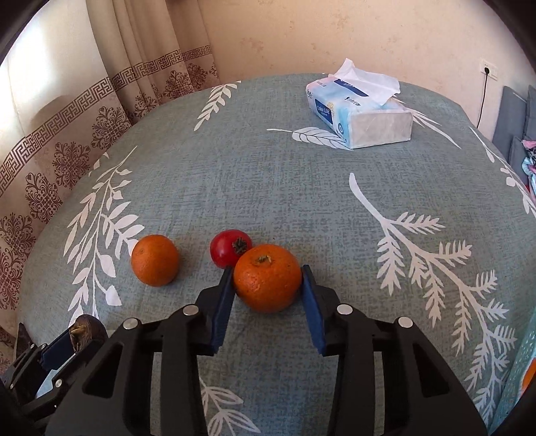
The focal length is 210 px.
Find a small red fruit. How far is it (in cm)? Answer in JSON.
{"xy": [229, 244], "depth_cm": 12.5}
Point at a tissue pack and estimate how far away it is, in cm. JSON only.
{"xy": [365, 123], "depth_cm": 17.1}
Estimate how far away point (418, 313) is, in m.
0.092
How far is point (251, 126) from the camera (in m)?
0.259
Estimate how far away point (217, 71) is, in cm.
81.7
